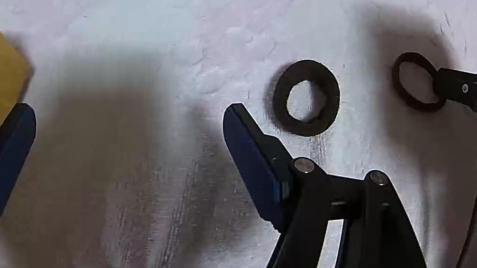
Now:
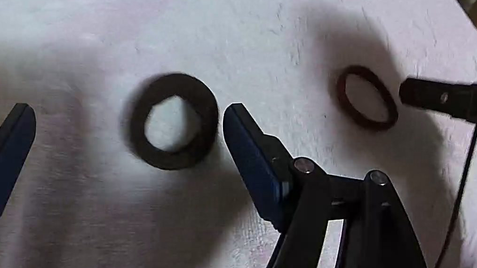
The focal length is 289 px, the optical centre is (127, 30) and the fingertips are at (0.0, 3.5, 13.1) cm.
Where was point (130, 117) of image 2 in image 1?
[272, 95]
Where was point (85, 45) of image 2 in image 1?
[229, 37]
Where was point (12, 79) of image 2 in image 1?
[166, 64]
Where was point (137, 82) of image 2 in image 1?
[276, 66]
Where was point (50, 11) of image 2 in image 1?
[192, 7]
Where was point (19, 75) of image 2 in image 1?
[170, 61]
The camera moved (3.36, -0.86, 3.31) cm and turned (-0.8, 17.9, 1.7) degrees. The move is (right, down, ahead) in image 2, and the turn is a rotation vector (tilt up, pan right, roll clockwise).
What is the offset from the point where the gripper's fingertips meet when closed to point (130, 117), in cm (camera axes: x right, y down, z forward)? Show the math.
Same point in image 1: (272, 95)
Lens distortion: too large to triangulate
Depth ≈ 13.7 cm
Right of the camera ≈ 0.2 cm
Down from the camera ≈ 4.3 cm
From the fingertips = (right, down, depth) - fingertips = (0.2, 4.3, 13.7) - (0.0, 3.5, 13.1) = (0.2, 0.8, 0.6) cm
Between the fingers? yes
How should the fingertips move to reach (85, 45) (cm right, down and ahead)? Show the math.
Same point in image 1: (229, 37)
Lens distortion: too large to triangulate
Depth ≈ 16.8 cm
Right of the camera = (x - centre x) × depth / focal length = (85 - 127) × 16.8 / 289 = -2.4 cm
Down from the camera = (y - centre y) × depth / focal length = (45 - 30) × 16.8 / 289 = 0.9 cm
From the fingertips = (right, down, depth) - fingertips = (-2.4, 0.9, 16.8) - (0.0, 3.5, 13.1) = (-2.4, -2.6, 3.7) cm
Between the fingers? no
